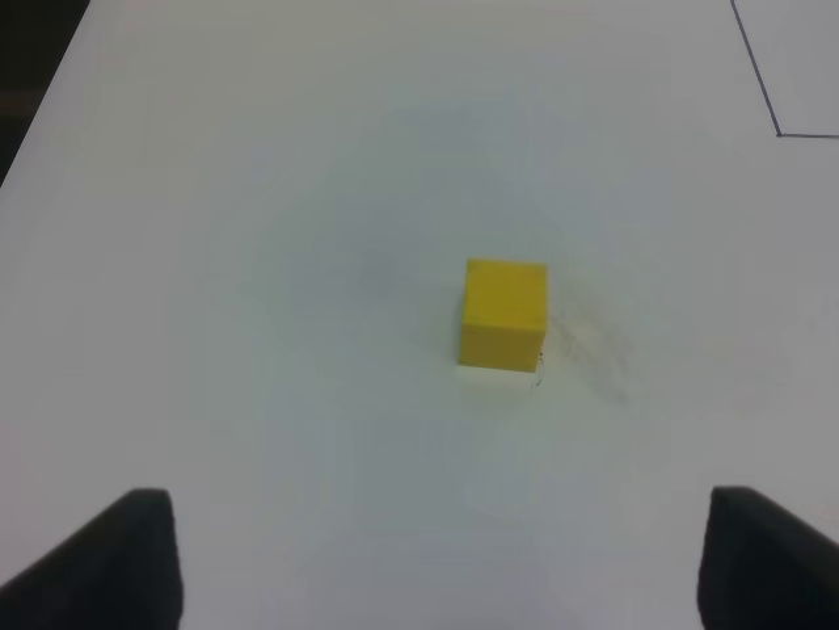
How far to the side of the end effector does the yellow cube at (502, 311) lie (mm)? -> Right: 34 mm.
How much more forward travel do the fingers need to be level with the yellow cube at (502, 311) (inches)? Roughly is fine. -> 10 in.
